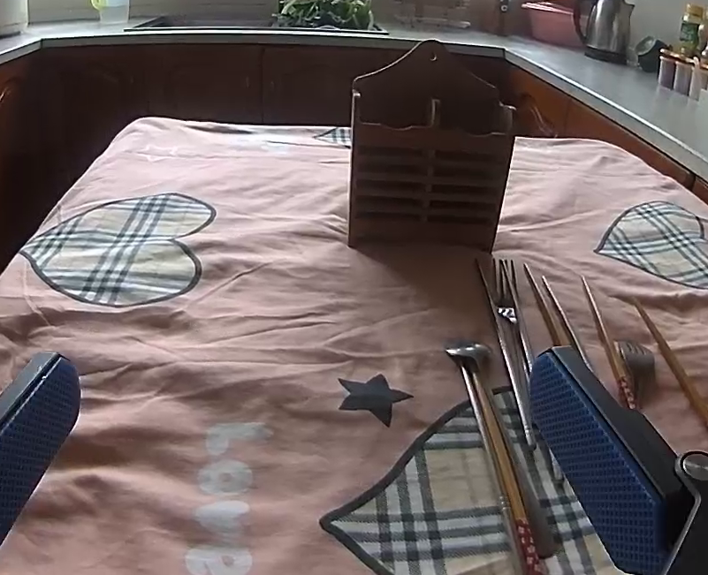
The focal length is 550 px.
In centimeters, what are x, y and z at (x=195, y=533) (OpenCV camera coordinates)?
(-7.3, 12.3, 24.0)

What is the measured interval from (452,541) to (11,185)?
1524 millimetres

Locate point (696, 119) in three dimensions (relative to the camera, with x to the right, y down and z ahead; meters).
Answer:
(0.692, -0.296, 0.891)

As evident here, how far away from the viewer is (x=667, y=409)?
0.333 meters

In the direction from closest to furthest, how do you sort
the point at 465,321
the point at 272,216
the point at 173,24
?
the point at 465,321 < the point at 272,216 < the point at 173,24

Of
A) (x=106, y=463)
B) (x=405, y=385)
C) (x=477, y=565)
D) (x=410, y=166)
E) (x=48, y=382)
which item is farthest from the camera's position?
(x=410, y=166)

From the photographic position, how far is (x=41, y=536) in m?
0.217

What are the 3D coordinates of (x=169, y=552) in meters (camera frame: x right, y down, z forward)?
(-0.083, 0.130, 0.228)

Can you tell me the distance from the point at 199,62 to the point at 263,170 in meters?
0.984

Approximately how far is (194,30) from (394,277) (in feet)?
4.219

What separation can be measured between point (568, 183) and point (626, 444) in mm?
653

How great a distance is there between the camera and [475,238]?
1.663 feet

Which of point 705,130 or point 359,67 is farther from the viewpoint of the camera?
point 359,67

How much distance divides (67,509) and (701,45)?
64.30 inches

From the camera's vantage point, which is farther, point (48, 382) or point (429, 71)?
point (429, 71)

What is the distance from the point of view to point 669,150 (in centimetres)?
75.2

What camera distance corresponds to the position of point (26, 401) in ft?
0.279

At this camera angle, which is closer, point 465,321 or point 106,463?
point 106,463

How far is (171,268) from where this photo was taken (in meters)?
0.433

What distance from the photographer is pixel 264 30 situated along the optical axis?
4.660 ft

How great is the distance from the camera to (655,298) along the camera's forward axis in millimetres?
446

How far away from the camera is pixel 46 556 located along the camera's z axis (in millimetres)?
209

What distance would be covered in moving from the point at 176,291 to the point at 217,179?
229 mm
